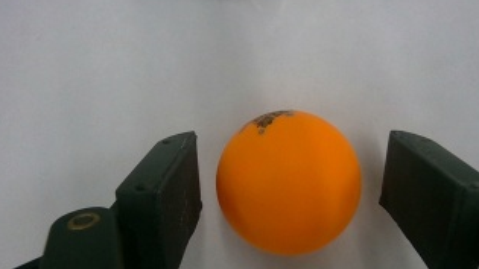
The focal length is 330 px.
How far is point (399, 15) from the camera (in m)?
0.122
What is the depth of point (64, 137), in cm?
12.5
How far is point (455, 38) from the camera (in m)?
0.119
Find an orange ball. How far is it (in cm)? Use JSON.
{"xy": [288, 180], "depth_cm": 8.5}
